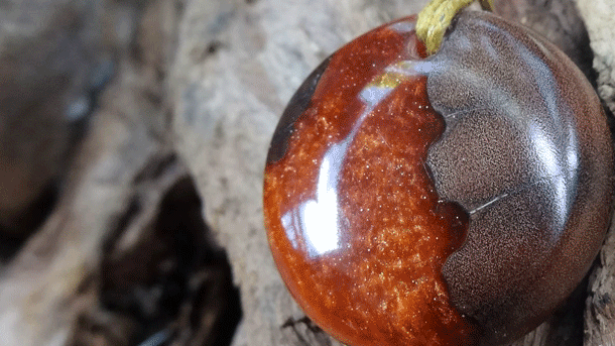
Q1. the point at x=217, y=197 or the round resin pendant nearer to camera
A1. the round resin pendant

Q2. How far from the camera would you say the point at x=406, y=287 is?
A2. 10.2 centimetres

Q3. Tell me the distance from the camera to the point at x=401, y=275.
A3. 10.2 centimetres

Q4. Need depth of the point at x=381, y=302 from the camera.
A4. 10.2 centimetres

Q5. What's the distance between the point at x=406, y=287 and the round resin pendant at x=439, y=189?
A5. 1.0 centimetres

